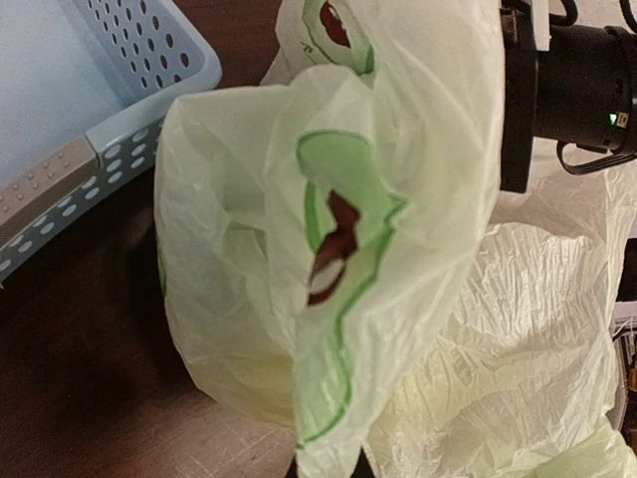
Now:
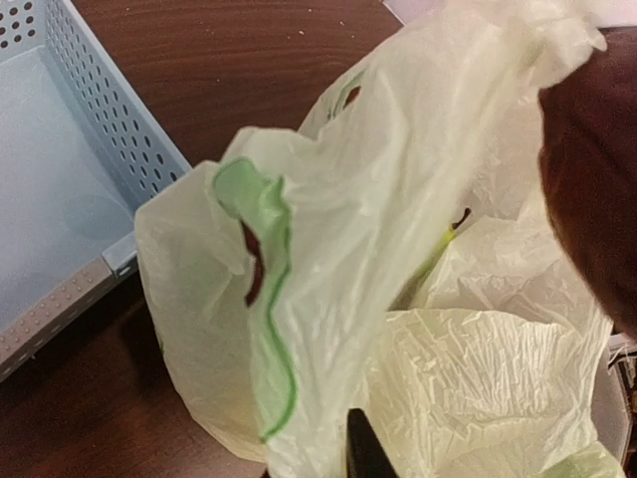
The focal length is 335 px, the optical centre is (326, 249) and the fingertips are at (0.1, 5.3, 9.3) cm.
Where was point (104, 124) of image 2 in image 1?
[96, 10]
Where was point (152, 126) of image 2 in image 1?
[165, 5]
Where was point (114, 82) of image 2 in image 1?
out of view
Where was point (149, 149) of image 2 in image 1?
[157, 32]
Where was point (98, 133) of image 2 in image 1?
[87, 22]
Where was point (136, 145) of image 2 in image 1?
[141, 32]
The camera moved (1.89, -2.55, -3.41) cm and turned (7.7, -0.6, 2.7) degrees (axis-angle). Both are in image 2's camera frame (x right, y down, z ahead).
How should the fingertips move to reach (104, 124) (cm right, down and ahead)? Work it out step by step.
In image 1: (96, 10)
Lens distortion: too large to triangulate
Depth ≈ 20.0 cm
Right of the camera ≈ -16.6 cm
Down from the camera ≈ -9.2 cm
Offset = (right, down, depth) − fingertips = (-16.6, -9.2, 20.0) − (0.1, 5.3, 9.3) = (-16.7, -14.5, 10.7) cm
Would closing now pinch that exact spot? no
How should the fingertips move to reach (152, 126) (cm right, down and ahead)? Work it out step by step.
In image 1: (165, 5)
Lens distortion: too large to triangulate
Depth ≈ 16.2 cm
Right of the camera ≈ -9.7 cm
Down from the camera ≈ -6.8 cm
Offset = (right, down, depth) − fingertips = (-9.7, -6.8, 16.2) − (0.1, 5.3, 9.3) = (-9.8, -12.1, 6.9) cm
Would closing now pinch that exact spot? no
